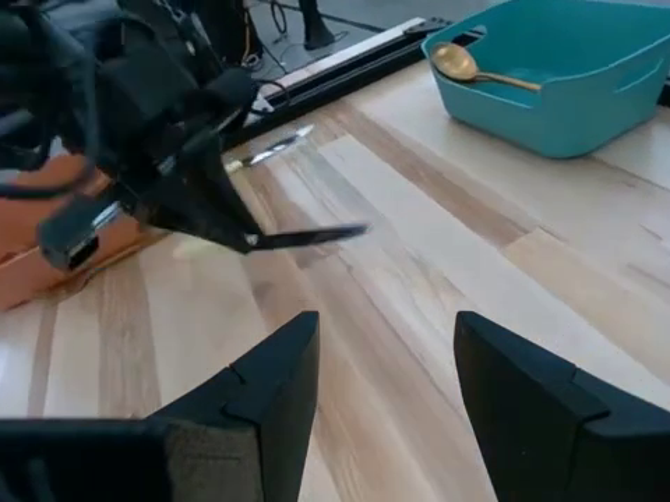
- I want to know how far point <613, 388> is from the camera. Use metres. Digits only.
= 0.066
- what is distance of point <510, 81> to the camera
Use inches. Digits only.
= 17.4
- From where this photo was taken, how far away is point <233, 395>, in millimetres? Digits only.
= 66
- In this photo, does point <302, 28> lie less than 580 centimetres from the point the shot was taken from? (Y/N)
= Y
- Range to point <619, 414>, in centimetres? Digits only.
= 5.9
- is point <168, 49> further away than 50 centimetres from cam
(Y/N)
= N
